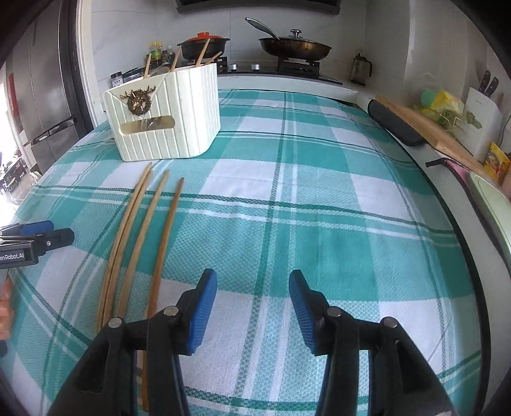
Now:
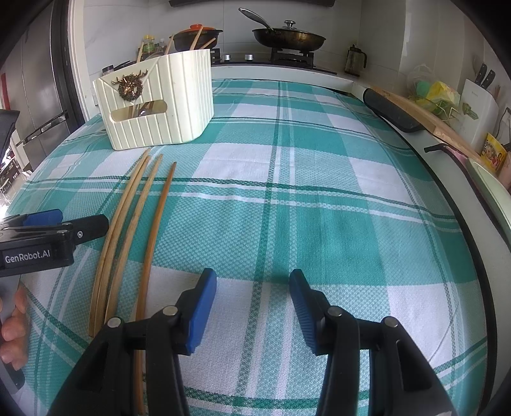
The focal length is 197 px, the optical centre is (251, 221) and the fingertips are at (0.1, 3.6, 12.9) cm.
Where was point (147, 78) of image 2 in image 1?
[155, 94]
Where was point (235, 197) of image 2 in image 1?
[239, 215]
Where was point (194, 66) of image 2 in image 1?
[201, 82]
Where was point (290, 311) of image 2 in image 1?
[286, 322]
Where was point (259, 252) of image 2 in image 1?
[259, 268]
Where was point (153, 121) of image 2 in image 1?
[161, 136]
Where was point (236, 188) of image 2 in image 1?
[240, 207]
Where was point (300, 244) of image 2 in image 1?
[297, 262]
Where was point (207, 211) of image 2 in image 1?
[212, 228]
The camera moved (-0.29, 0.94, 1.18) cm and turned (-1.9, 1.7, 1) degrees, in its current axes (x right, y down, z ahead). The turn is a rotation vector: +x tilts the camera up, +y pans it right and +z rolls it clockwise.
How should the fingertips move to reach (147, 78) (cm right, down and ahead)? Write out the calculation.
Same point in image 1: (155, 94)
Lens distortion: too large to triangulate
Estimated depth ~ 16.1 cm
Right of the camera ~ -12.2 cm
Down from the camera ~ -16.7 cm
From the fingertips = (right, down, depth) - fingertips = (-12.2, -16.7, 16.1) - (0.1, 3.6, 12.9) = (-12.3, -20.3, 3.2) cm
Between the fingers? no
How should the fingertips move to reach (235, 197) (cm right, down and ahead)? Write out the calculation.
Same point in image 1: (239, 215)
Lens distortion: small
Corrected for the turn = (239, 215) rotated by (1.9, -1.7, -1) degrees = (233, 209)
Shift in y = 209 - 197 = 12 px
Pixels from centre = 209 - 221 = -12 px
Depth = (focal length * move down - pixels from centre * move ahead) / shift = (197 * 0.94 - (-12) * 1.18) / 12 = (185.18 - (-14.16)) / 12 = 199.34 / 12 = 16.6 cm
Right of the camera = (x - centre x) * depth / focal length = (235 - 251) * 16.6 / 197 = -1.3 cm
Down from the camera = (y - centre y) * depth / focal length = (197 - 221) * 16.6 / 197 = -2.0 cm
From the fingertips = (right, down, depth) - fingertips = (-1.3, -2.0, 16.6) - (0.1, 3.6, 12.9) = (-1.4, -5.6, 3.7) cm
Between the fingers? no
